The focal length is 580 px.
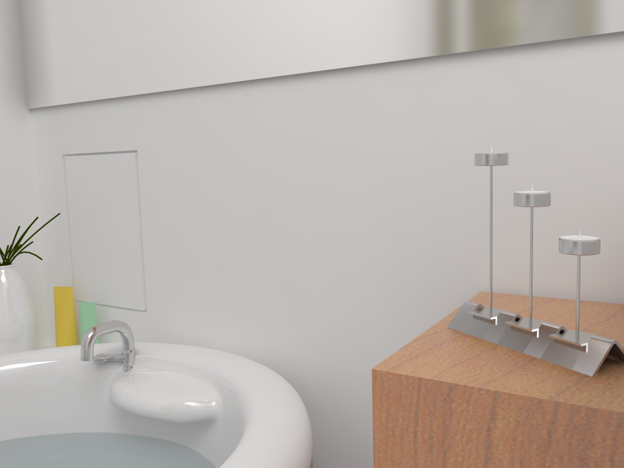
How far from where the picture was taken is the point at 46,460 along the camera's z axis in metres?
0.94

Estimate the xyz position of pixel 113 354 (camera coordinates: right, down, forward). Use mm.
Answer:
(-364, 221, 1064)

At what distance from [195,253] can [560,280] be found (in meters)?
0.65

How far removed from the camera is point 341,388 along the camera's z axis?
0.97 metres

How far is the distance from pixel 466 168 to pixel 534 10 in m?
0.22

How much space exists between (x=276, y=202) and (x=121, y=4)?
520 millimetres

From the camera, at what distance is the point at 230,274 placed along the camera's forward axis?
3.52 feet

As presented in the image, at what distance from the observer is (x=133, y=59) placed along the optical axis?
3.70ft

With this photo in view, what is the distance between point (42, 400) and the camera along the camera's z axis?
1.04m

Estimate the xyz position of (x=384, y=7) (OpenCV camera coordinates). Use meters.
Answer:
(0.11, -0.33, 0.85)

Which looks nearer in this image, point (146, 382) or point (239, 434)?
point (239, 434)

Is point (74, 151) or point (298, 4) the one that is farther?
point (74, 151)

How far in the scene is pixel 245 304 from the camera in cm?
106

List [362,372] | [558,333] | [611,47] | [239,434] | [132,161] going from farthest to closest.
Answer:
[132,161] → [362,372] → [239,434] → [611,47] → [558,333]

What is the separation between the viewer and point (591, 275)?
0.75 meters

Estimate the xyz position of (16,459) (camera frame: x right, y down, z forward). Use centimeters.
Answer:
(-48, 37, 95)

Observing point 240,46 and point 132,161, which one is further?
point 132,161

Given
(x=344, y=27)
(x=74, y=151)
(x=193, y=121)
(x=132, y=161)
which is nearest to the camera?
(x=344, y=27)

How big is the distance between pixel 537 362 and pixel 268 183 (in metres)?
0.59

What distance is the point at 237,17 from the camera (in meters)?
0.99

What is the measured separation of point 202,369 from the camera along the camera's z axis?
38.5 inches

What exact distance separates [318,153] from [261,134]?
120mm

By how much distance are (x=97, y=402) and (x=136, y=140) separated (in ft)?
1.66
